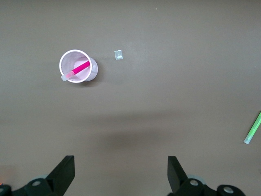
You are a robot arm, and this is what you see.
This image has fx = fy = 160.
Q1. Is the small scrap located at (x=118, y=54) sitting left or right of the fingertips?
A1. left

Q2. How far in the gripper's pointing direction does the small scrap located at (x=118, y=54) lie beyond the fingertips? Measure in centimeters. Digits only.
A2. 37.2

Q3. need the TCP aimed at the small scrap located at (x=118, y=54), camera frame up or down?
A3. up

